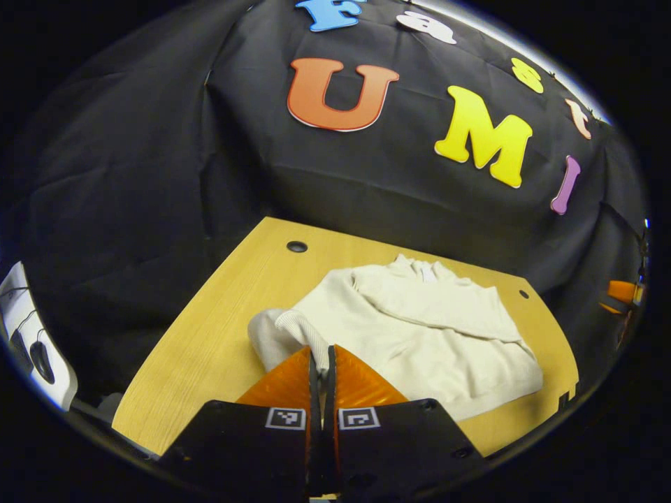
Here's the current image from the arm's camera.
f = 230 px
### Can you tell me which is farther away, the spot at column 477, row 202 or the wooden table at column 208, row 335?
The spot at column 477, row 202.

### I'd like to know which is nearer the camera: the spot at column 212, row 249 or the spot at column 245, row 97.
The spot at column 245, row 97.

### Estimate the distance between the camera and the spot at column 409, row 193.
604 mm.

